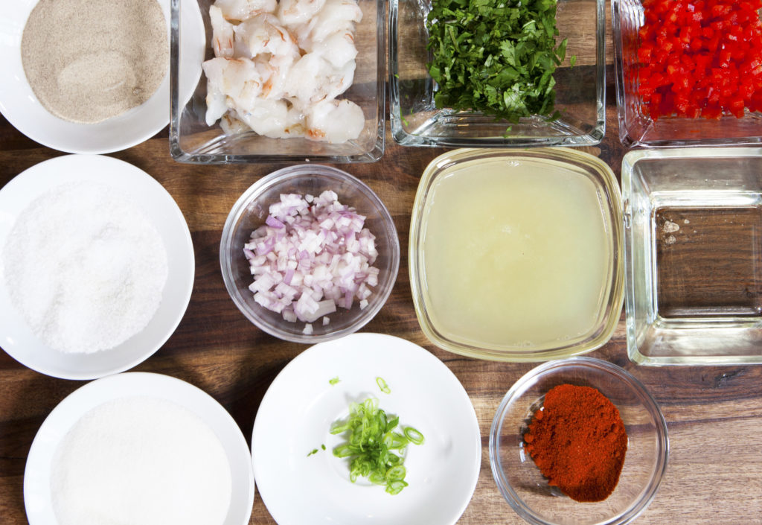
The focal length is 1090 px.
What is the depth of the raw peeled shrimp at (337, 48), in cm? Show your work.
Edges: (312, 52), (348, 30)
True size: about 2.0 cm
Apparent size = sqrt((348 - 312)^2 + (52 - 30)^2) = 42 px
Depth = focal length * true size / apparent size = 1090 * 2.0 / 42 = 51.9 cm
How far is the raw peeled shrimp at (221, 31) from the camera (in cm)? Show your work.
Edges: (220, 7), (225, 57)
True size: about 2.5 cm
Apparent size = sqrt((225 - 220)^2 + (57 - 7)^2) = 50 px
Depth = focal length * true size / apparent size = 1090 * 2.5 / 50 = 54.5 cm
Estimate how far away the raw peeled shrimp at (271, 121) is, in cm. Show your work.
Edges: (238, 115), (303, 115)
True size: about 3.2 cm
Apparent size = 303 - 238 = 65 px
Depth = focal length * true size / apparent size = 1090 * 3.2 / 65 = 53.7 cm
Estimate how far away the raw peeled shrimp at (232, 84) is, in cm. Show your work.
Edges: (208, 81), (261, 81)
True size: about 2.6 cm
Apparent size = 261 - 208 = 53 px
Depth = focal length * true size / apparent size = 1090 * 2.6 / 53 = 53.5 cm
